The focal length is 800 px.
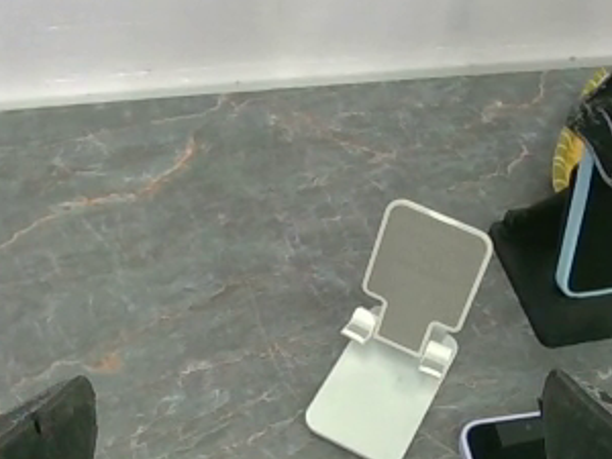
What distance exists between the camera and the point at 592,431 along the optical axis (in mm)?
117

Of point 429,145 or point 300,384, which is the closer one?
point 300,384

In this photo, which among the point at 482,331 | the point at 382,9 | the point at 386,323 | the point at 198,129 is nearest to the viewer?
the point at 386,323

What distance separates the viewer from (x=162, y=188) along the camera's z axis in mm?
625

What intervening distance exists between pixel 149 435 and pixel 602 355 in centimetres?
30.9

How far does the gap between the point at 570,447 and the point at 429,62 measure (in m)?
0.679

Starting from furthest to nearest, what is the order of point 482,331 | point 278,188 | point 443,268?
point 278,188 > point 482,331 > point 443,268

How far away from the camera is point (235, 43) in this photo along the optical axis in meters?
0.719

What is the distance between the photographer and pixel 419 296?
0.473 meters

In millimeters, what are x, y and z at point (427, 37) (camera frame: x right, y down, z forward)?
(113, -177, 757)

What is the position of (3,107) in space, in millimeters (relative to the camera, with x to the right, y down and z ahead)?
(-260, -104, 703)

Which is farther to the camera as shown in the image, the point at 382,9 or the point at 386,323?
the point at 382,9

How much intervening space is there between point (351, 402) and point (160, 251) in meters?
0.183

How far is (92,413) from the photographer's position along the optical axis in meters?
0.148

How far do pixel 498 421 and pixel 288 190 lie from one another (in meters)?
0.246

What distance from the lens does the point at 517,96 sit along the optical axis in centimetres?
73.3

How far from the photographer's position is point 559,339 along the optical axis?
1.778 feet

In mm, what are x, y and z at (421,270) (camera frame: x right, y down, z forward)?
(67, 24, 465)

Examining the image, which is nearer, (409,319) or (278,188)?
(409,319)

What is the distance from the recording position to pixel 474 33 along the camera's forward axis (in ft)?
2.509

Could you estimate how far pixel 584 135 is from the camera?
17.65 inches

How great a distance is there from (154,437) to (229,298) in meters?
0.116

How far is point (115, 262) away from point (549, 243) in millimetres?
319
